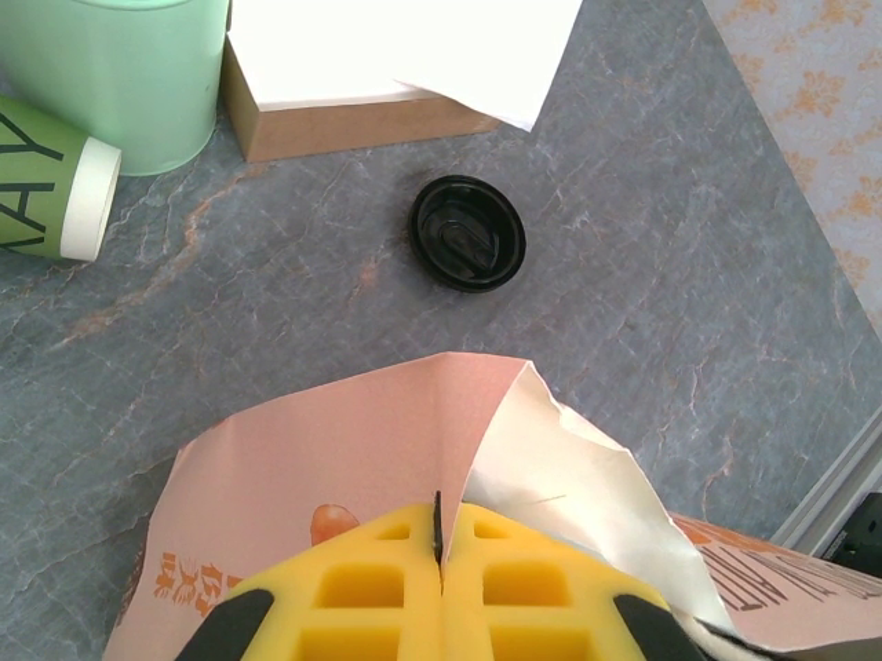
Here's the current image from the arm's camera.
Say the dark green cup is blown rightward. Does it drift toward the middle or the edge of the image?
the middle

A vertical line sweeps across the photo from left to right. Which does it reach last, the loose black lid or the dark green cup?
the loose black lid

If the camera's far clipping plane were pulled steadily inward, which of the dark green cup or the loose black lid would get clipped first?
the loose black lid

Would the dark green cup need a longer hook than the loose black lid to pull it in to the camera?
no

